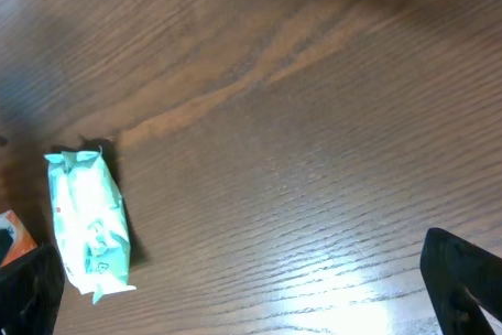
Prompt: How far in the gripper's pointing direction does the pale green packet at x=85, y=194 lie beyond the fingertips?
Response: Around 17.4cm

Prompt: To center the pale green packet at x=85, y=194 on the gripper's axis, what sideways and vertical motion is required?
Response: 12.2cm to the left, 9.4cm down

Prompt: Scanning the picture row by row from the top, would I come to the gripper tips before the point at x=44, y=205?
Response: No

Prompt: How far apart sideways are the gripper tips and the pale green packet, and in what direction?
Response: 12.2cm to the left

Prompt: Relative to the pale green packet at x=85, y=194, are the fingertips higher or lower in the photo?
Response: Lower

